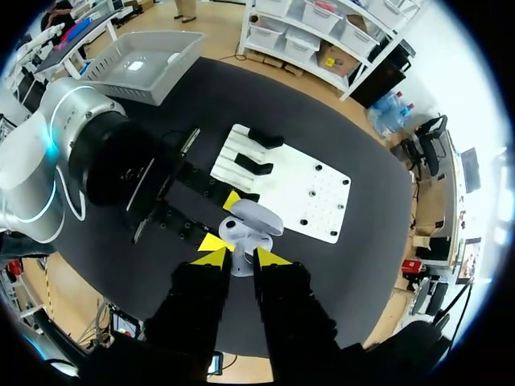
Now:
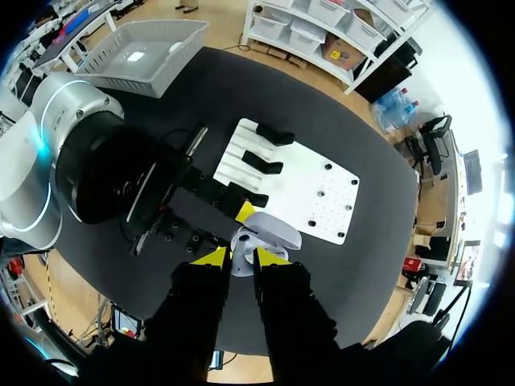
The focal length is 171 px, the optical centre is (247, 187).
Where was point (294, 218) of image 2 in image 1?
[286, 217]
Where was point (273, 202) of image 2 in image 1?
[264, 199]
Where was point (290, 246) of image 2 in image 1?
[274, 232]
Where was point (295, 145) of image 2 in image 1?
[285, 148]
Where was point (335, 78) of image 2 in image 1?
[330, 85]
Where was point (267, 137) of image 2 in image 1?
[258, 141]
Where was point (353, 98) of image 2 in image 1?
[348, 104]
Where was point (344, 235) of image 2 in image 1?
[336, 234]
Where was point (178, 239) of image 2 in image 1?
[172, 226]
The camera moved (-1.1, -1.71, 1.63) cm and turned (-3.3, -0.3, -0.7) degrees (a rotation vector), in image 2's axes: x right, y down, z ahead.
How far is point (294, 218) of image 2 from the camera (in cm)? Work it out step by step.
Match in image 1: (286, 217)
Lens distortion: small
With the camera's turn undone = (286, 217) rotated by (3.3, 0.3, 0.7) degrees = (286, 207)
Parallax in y = 207 - 218 = -11 px
Pixels from centre = 207 - 187 = 20 px
Depth = (focal length * move down - pixels from centre * move ahead) / parallax = (171 * (-1.71) - 20 * 1.63) / (-11) = (-292.41 - 32.6) / (-11) = -325.01 / (-11) = 29.5 cm
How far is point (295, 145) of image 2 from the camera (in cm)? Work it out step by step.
Match in image 1: (285, 148)
Lens distortion: small
With the camera's turn undone = (285, 148) rotated by (3.3, 0.3, 0.7) degrees = (287, 138)
Parallax in x = 287 - 295 = -8 px, too small to triangulate
Depth by eye ≈ 31.8 cm
